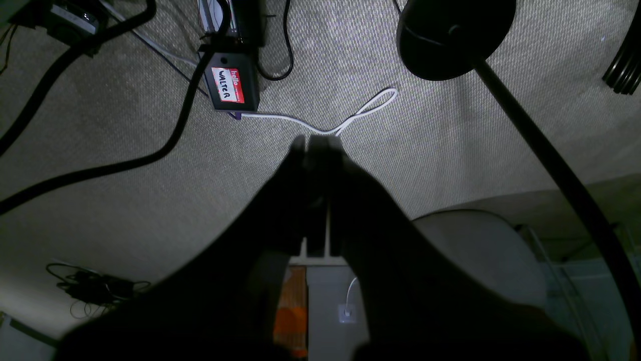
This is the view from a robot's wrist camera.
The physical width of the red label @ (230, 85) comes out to 5.1 centimetres.
